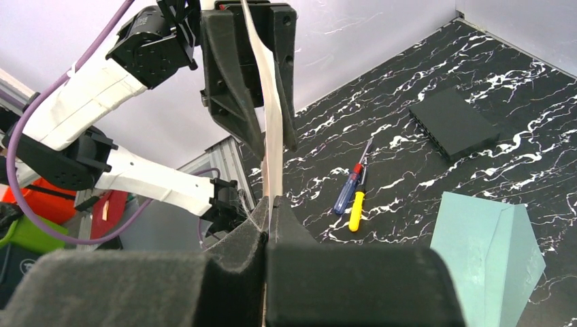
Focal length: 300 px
how far is it the spot at (111, 133) to the spot at (288, 199)
(A) 0.496 m
(B) 0.265 m
(A)
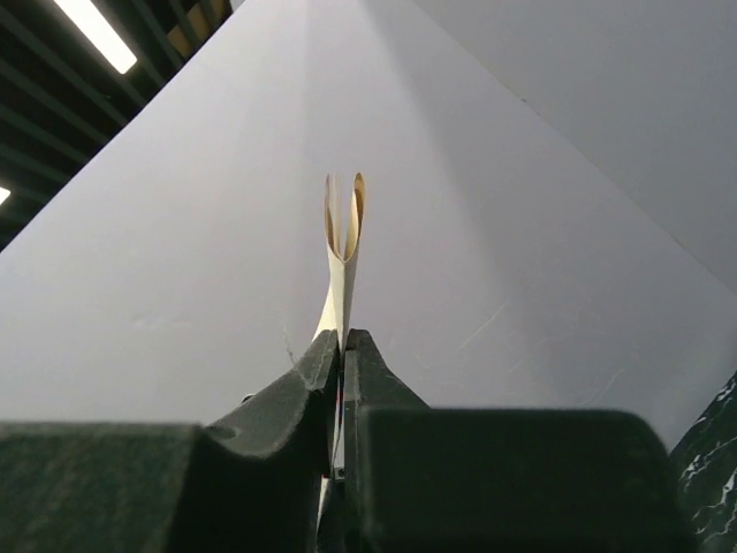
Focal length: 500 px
how far is it the spot at (75, 189) to the spot at (470, 295)
(A) 0.627 m
(B) 1.029 m
(C) 0.382 m
(D) 0.233 m
(A)
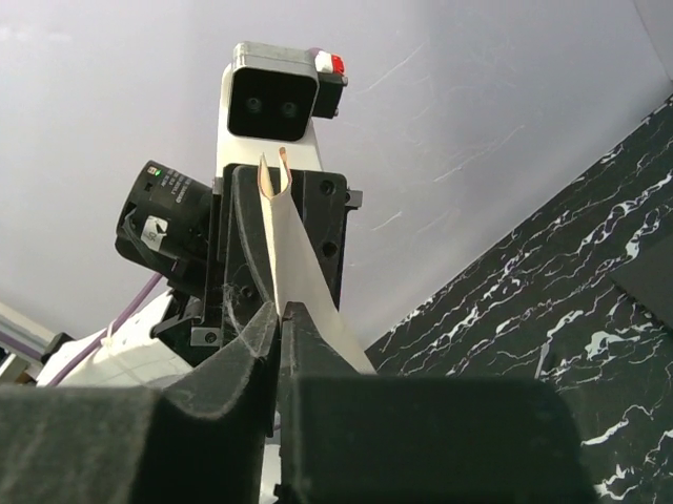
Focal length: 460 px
how far is it the spot at (505, 279) to the spot at (620, 392)
(A) 0.411 m
(B) 0.699 m
(C) 0.242 m
(D) 1.189 m
(C)
